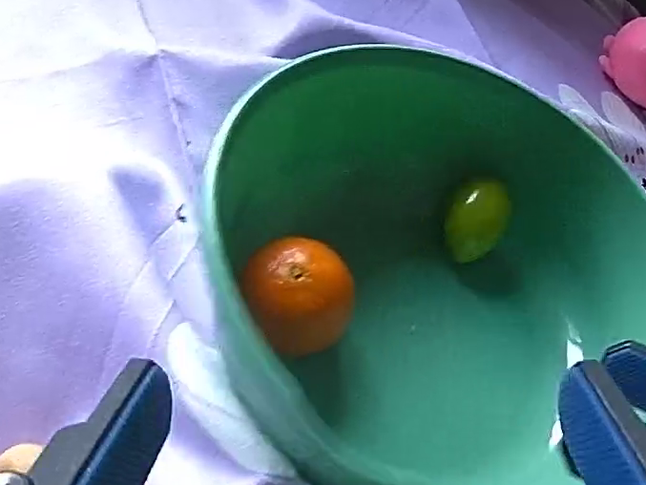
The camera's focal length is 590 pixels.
From the viewpoint of someone looking back toward the camera, is the bowl @ (610, 163) on their left or right?
=> left
Does the bowl @ (610, 163) appear somewhere other than left of the photo's centre?
=> yes
